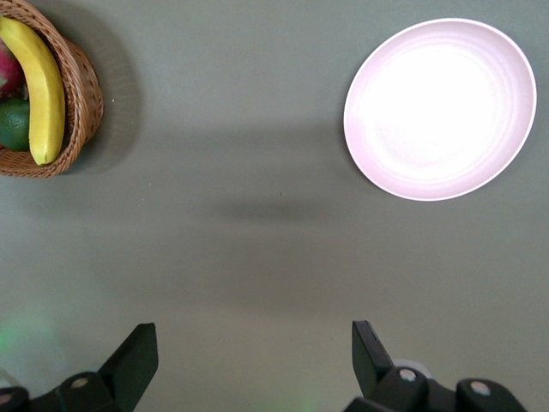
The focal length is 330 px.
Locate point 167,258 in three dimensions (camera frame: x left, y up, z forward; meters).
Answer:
(0.185, -0.087, 0.562)

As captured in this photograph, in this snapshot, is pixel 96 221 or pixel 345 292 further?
pixel 96 221

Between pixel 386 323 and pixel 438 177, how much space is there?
0.757 feet

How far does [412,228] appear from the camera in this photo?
0.438 meters

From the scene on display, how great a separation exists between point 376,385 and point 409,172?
0.338 metres

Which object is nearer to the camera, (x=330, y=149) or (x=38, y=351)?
(x=330, y=149)

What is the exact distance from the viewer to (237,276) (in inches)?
21.09

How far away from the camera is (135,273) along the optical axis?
59.2cm

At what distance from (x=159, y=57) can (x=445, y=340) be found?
1.866 ft

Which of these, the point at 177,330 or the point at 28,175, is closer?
the point at 28,175

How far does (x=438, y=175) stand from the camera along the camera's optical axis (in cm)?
39.8

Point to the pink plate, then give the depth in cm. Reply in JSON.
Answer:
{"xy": [439, 106], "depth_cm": 37.9}

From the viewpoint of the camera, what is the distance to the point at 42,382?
781 millimetres

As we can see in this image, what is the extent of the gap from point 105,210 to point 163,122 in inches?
7.88

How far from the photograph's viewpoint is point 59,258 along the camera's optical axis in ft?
2.073

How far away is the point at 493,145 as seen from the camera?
372 mm

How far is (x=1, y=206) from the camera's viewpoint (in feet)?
2.064

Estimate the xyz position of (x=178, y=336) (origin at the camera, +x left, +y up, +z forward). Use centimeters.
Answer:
(18.1, -24.0, 61.4)
